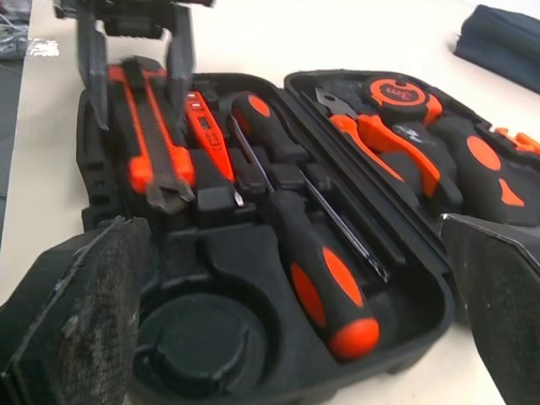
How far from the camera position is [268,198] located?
22.5 cm

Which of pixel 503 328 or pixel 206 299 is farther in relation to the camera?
pixel 206 299

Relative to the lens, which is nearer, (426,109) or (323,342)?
(323,342)

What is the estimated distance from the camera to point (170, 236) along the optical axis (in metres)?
0.211

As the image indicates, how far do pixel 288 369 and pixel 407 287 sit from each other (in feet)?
0.253

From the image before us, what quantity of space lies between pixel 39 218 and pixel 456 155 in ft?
0.860

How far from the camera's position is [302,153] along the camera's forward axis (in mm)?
263

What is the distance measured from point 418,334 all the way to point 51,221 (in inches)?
7.50

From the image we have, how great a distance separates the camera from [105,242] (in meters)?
0.076

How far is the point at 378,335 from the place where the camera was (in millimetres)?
173

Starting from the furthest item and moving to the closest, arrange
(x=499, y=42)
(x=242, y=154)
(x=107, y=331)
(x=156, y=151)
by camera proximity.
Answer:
(x=499, y=42) → (x=242, y=154) → (x=156, y=151) → (x=107, y=331)

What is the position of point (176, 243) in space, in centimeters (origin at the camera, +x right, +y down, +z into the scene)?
(-4.6, 2.0, 20.6)

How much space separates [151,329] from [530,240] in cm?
14.0

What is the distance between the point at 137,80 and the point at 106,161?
6.3 centimetres

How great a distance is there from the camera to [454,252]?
3.73 inches

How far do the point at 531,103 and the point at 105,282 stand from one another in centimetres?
53.4

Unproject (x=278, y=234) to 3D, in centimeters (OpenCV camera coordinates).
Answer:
(0.4, 1.6, 21.1)

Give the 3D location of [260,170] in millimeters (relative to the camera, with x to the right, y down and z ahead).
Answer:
(-6, -19, 248)

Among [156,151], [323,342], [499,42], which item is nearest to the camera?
[323,342]

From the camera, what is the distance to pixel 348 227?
0.749ft

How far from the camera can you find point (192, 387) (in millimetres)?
153

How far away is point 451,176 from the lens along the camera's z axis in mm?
277

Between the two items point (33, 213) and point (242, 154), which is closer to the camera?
point (33, 213)
